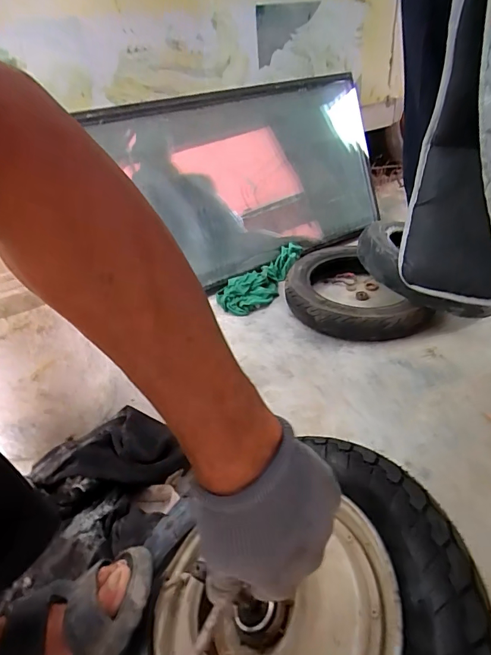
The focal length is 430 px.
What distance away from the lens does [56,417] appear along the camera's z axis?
70.5 centimetres

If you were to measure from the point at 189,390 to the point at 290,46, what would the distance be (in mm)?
1353

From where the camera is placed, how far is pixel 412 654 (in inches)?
12.71

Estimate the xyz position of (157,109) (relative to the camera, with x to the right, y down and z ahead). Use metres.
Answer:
(-0.214, -0.533, 1.039)

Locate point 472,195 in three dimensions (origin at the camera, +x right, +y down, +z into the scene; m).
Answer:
(0.355, -0.205, 0.664)

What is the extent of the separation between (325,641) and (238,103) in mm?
1145

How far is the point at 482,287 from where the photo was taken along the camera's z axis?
0.692m

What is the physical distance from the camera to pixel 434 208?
2.331 feet

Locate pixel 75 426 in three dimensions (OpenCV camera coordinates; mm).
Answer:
(-299, 174, 748)

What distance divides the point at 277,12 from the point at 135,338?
3.888ft

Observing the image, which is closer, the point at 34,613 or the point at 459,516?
the point at 34,613

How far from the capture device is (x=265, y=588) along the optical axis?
0.886 ft

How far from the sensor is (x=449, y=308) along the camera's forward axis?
92.0cm

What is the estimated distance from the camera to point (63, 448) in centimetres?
65.1

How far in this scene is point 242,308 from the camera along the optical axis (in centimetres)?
107.1

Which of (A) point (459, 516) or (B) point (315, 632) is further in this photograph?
(A) point (459, 516)

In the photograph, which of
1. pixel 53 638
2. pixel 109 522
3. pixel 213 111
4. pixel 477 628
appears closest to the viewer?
pixel 477 628

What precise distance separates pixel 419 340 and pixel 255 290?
1.368 feet

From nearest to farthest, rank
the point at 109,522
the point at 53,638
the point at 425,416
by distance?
1. the point at 53,638
2. the point at 109,522
3. the point at 425,416

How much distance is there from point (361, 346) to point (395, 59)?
3.663 feet

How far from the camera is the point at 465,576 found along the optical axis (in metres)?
0.338

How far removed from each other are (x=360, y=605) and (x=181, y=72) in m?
1.177

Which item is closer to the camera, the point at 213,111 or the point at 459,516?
the point at 459,516
